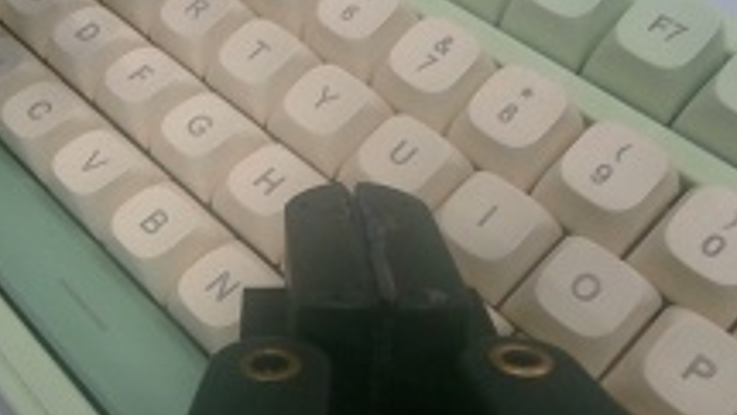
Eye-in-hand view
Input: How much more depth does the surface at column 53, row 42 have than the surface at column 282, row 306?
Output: Measured from the camera, the surface at column 53, row 42 sits behind the surface at column 282, row 306 by 2.6 inches.
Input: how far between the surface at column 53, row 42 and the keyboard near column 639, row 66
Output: Going straight from the surface at column 53, row 42 to the keyboard near column 639, row 66 covers 4.5 inches.
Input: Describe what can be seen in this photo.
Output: A black gripper with its two fingers closed together is in front of a keyboard seen at an angle. Most of the keys are cream with dark letters and numbers, and some keys and the case are pale green.
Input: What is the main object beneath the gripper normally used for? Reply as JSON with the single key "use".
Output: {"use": "typing text and commands into a computer"}
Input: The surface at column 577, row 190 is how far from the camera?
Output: Measured from the camera, the surface at column 577, row 190 is 4.9 inches away.
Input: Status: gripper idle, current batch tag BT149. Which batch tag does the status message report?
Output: The status message reports batch tag BT149.
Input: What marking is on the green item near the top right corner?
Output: It is marked F7.
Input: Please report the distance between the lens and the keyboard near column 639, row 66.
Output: Seen from the camera, the keyboard near column 639, row 66 lies at a depth of 5.3 inches.
